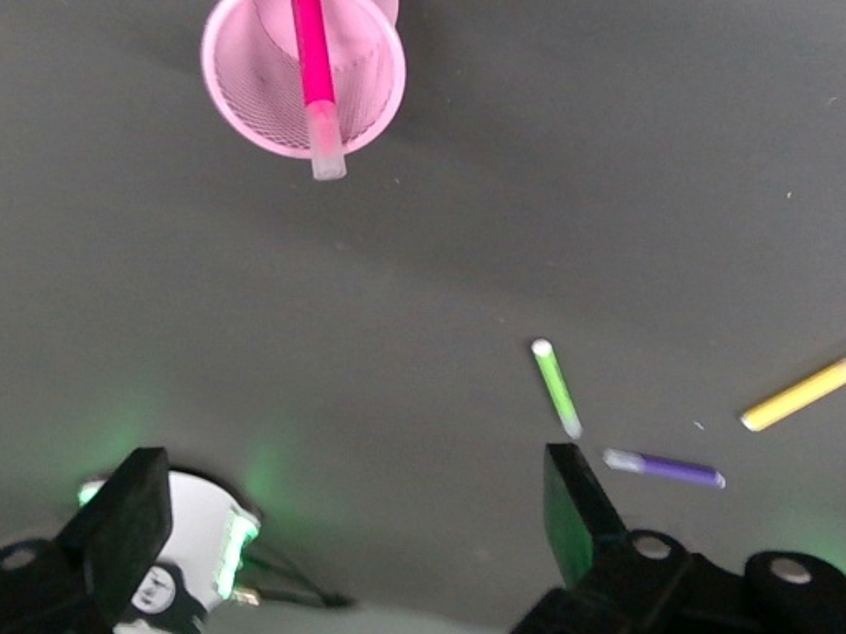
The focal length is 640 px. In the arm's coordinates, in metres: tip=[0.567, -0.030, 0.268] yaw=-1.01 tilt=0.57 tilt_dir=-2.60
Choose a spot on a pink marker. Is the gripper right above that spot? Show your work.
Pink marker: at (309, 65)
Going straight down, the gripper lands at: (385, 67)
Error right in the image ≈ -0.033 m
Error up in the image ≈ 0.034 m
Image right, in the arm's axes = (cos(yaw), sin(yaw)) = (cos(-1.01), sin(-1.01)) = (0.532, -0.847)
Image up, in the arm's axes = (-sin(yaw), cos(yaw)) = (0.847, 0.532)
Move = error right × image right + error up × image up = -0.033 × (0.532, -0.847) + 0.034 × (0.847, 0.532) = (0.011, 0.046) m
New position = tip + move = (0.567, -0.030) + (0.011, 0.046) = (0.578, 0.016) m
Length of the move = √(0.011² + 0.046²) = 0.047 m
Lined up (within 0.02 m)? 0.047 ≥ 0.02, so no
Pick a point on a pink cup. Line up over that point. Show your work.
Pink cup: at (238, 71)
Going straight down, the gripper lands at: (385, 67)
Error right in the image ≈ -0.070 m
Error up in the image ≈ 0.026 m
Image right, in the arm's axes = (cos(yaw), sin(yaw)) = (cos(-1.01), sin(-1.01)) = (0.532, -0.847)
Image up, in the arm's axes = (-sin(yaw), cos(yaw)) = (0.847, 0.532)
Move = error right × image right + error up × image up = -0.070 × (0.532, -0.847) + 0.026 × (0.847, 0.532) = (-0.015, 0.073) m
New position = tip + move = (0.567, -0.030) + (-0.015, 0.073) = (0.552, 0.043) m
Length of the move = √((-0.015)² + 0.073²) = 0.075 m
Lined up before the move (within 0.02 m)? 0.075 ≥ 0.02, so no
